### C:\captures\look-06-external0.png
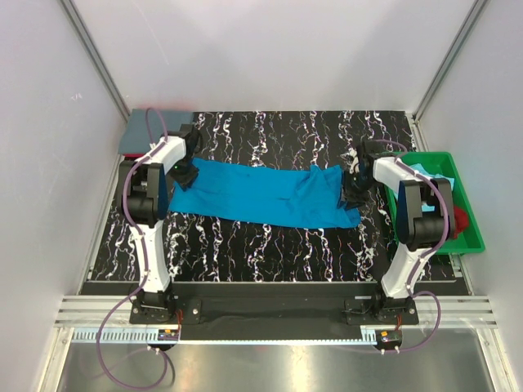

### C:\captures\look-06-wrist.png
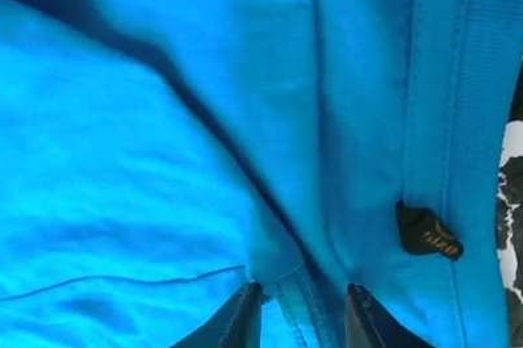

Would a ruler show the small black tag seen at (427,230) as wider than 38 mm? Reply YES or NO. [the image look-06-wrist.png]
NO
